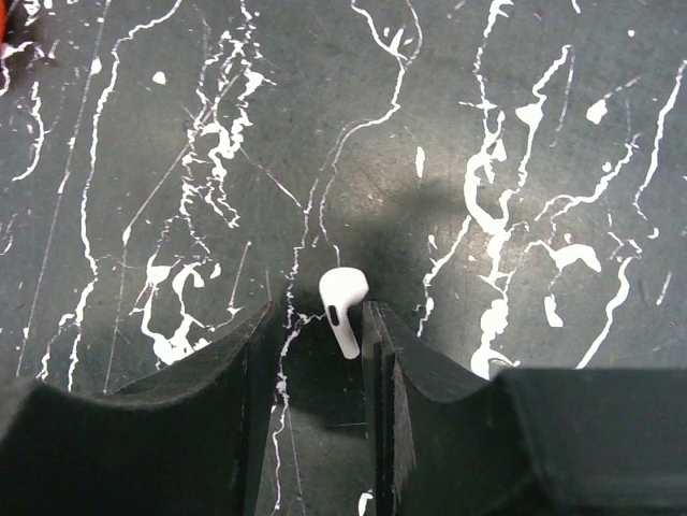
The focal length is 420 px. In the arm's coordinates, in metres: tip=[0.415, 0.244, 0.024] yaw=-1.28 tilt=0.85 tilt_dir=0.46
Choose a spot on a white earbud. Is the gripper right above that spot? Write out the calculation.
White earbud: at (345, 287)
Where the gripper would land: (325, 306)
Error right in the image ≈ 0.008 m
Error up in the image ≈ 0.008 m
Image right, in the arm's axes = (cos(yaw), sin(yaw)) = (cos(-1.28), sin(-1.28)) = (0.287, -0.958)
Image up, in the arm's axes = (-sin(yaw), cos(yaw)) = (0.958, 0.287)
Move = error right · image right + error up · image up = 0.008 · (0.287, -0.958) + 0.008 · (0.958, 0.287) = (0.010, -0.005) m
Goal = tip + move = (0.415, 0.244) + (0.010, -0.005) = (0.425, 0.239) m
Length of the move = √(0.010² + (-0.005)²) = 0.011 m
Lined up (within 0.02 m)? 0.011 < 0.02, so yes
